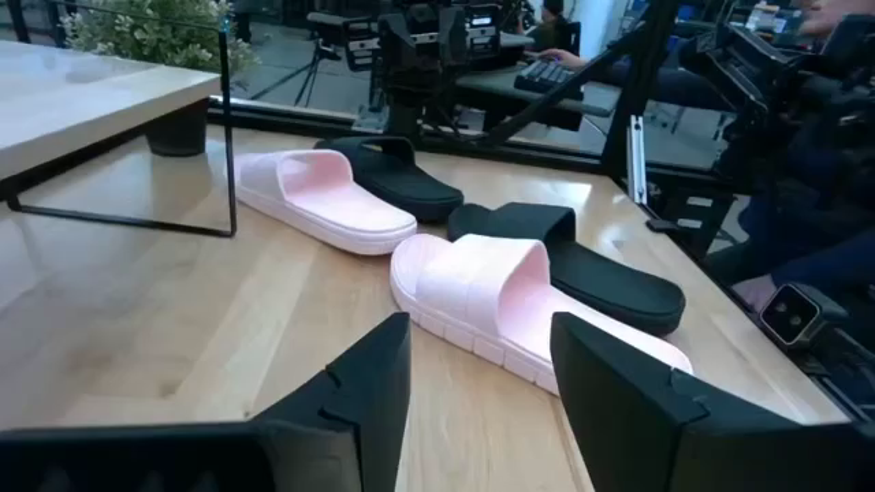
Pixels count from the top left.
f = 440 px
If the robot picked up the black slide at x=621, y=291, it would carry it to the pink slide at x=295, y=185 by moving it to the left in the frame.
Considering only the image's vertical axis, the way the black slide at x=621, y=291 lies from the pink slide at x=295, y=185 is down.
